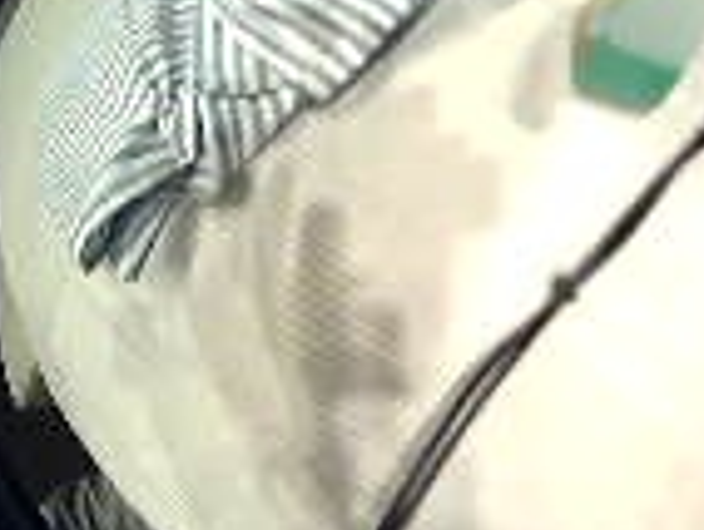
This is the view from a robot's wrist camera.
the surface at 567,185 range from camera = 6.4 inches
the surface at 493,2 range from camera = 7.1 inches
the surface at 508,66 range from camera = 6.9 inches
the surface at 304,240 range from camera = 7.6 inches
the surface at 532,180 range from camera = 6.6 inches
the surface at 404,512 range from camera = 6.1 inches
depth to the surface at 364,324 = 7.2 inches
